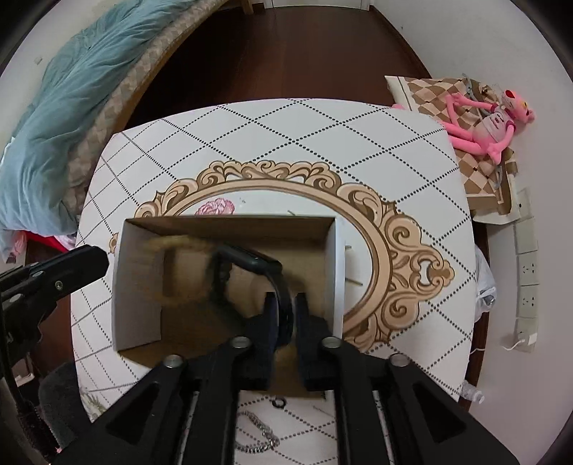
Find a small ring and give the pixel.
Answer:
[278, 403]

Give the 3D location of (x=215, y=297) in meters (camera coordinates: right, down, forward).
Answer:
(-0.066, 0.051, 0.199)

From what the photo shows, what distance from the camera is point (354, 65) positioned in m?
0.837

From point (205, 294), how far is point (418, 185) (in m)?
0.252

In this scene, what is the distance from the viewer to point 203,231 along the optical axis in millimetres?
180

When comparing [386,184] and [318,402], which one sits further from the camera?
[386,184]

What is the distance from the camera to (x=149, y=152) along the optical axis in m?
0.256

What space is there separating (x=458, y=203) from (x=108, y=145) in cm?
55.1

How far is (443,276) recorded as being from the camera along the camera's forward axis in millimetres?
184

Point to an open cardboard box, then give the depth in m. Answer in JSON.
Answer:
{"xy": [136, 286], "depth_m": 0.164}

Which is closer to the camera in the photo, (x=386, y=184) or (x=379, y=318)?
(x=379, y=318)

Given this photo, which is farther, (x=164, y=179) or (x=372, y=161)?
(x=164, y=179)

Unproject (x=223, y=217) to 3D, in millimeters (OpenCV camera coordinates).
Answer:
(-42, -18, 147)

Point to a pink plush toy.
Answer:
[491, 118]

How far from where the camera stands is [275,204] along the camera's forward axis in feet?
0.713

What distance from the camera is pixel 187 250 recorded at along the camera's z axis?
8.28 inches

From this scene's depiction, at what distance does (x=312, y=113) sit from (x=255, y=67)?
3.363 ft

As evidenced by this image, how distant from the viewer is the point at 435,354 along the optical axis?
169 millimetres

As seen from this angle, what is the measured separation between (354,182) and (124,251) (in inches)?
8.97

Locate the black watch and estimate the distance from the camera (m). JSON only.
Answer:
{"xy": [250, 263], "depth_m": 0.141}

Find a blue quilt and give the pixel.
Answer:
(60, 104)

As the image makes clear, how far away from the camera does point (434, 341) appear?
172 mm
